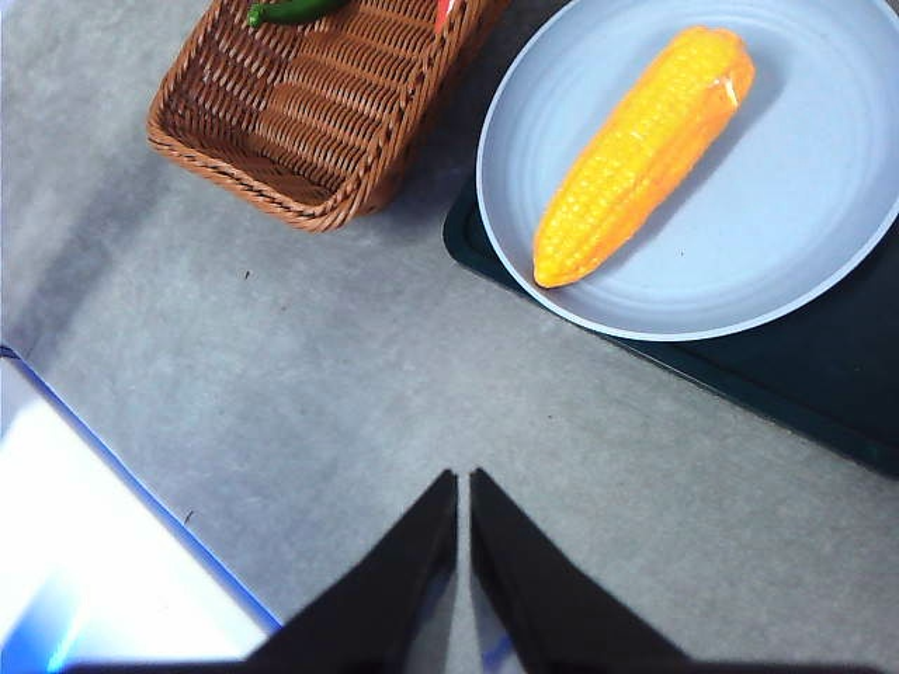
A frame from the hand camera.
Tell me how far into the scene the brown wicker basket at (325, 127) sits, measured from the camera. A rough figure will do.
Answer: About 0.41 m from the camera.
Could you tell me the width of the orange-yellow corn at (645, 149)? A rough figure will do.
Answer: Roughly 0.04 m.
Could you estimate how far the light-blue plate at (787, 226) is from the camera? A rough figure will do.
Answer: That's 0.29 m.
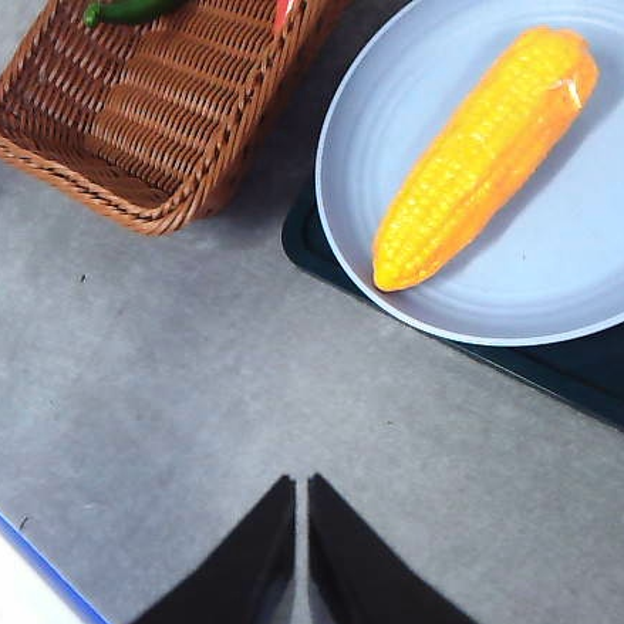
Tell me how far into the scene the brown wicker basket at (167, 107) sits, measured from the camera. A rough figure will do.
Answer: About 0.41 m from the camera.
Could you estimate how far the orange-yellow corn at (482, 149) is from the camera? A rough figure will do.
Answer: That's 0.28 m.
